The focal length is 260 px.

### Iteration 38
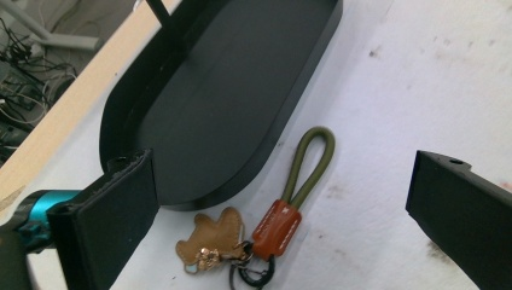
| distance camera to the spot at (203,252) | 0.19m. |
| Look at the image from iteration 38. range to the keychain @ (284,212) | 0.18m. |
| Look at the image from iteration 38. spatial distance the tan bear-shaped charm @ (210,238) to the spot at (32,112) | 1.70m. |

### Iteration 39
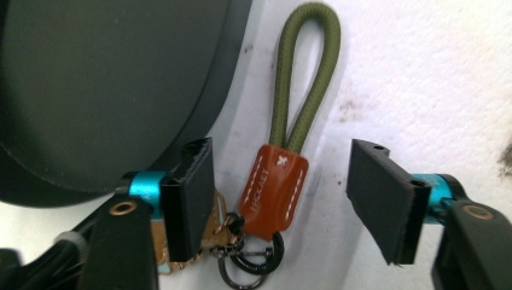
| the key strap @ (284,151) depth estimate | 0.11m. |
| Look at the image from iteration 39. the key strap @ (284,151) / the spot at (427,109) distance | 0.07m. |

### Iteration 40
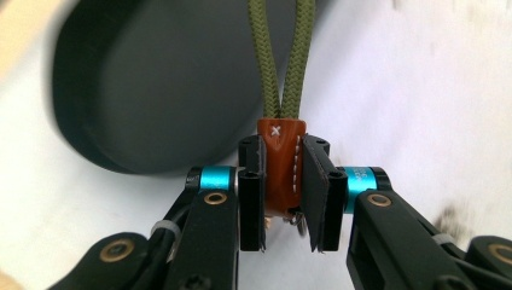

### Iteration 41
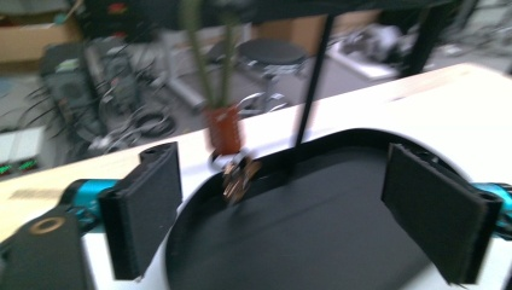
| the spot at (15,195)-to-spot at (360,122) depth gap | 0.11m. |
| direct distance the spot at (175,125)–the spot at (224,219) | 1.47m. |
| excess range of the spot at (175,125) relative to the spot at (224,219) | 1.38m. |
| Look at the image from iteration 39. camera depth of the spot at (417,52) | 0.12m. |
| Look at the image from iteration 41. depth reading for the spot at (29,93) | 1.84m. |
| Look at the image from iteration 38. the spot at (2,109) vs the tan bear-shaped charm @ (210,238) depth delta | 1.06m. |
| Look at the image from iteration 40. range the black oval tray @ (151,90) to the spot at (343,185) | 0.17m. |
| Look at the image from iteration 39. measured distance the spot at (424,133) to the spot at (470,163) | 0.02m. |
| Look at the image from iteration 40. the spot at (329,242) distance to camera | 0.08m. |
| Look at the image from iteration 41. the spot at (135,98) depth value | 1.61m. |
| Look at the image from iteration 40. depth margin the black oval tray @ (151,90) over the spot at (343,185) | 0.13m. |
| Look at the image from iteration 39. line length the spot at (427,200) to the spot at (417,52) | 0.08m. |
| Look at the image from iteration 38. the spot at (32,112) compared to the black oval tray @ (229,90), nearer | The black oval tray @ (229,90). |
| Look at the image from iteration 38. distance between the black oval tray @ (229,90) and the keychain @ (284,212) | 0.13m. |
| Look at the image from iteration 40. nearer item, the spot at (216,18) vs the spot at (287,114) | The spot at (287,114). |
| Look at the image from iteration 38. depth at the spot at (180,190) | 0.22m. |
